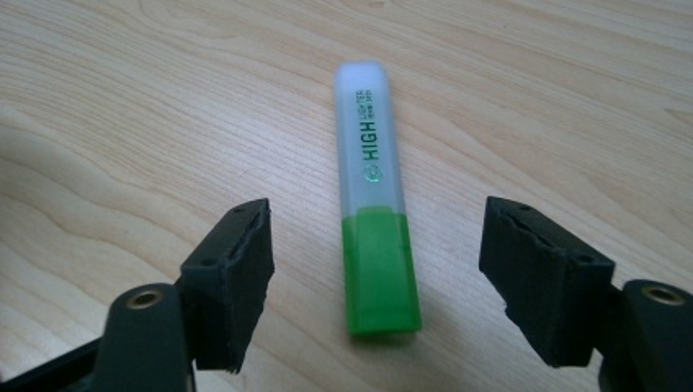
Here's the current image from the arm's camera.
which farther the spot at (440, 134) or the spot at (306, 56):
The spot at (306, 56).
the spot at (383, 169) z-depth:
0.137 meters.
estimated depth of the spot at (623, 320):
0.061 meters.
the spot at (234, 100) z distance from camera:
0.175 meters.
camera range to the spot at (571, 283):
0.065 meters.
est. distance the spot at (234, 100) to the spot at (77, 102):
0.079 meters.
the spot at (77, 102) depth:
0.176 meters.
